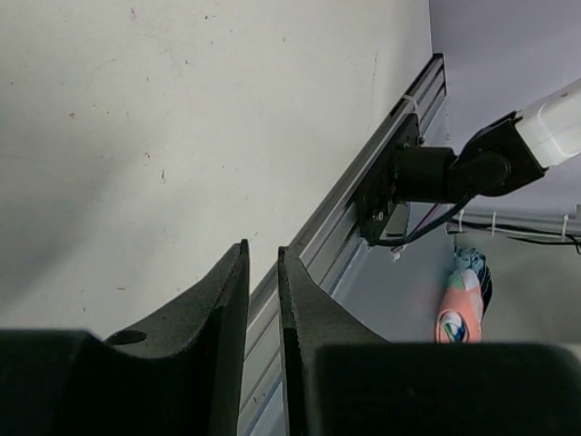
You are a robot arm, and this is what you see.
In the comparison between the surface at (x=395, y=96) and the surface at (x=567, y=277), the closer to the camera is the surface at (x=395, y=96).
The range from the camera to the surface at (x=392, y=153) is 19.5 inches.
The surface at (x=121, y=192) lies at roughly 8.1 inches from the camera.
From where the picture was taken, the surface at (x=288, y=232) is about 13.4 inches away.
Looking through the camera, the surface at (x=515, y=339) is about 41.8 inches away.
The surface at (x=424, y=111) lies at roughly 24.9 inches from the camera.
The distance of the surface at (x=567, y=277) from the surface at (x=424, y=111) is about 20.7 inches.
